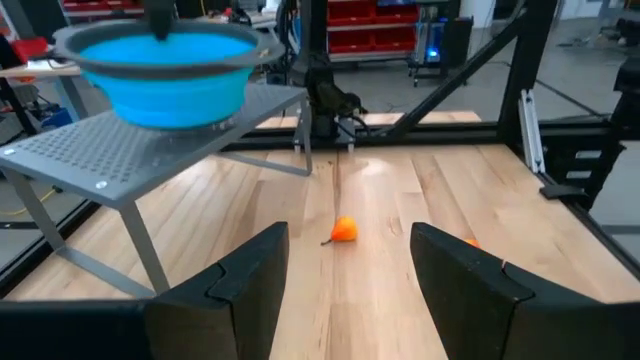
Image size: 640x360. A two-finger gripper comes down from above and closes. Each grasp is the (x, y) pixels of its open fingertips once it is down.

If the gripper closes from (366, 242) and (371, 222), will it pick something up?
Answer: No

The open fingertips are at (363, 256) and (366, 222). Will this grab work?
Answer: No

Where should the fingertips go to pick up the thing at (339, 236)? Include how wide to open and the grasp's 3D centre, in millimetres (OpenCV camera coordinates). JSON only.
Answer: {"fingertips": [[317, 231], [372, 234]], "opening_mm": 73, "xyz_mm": [30, 67, 435]}

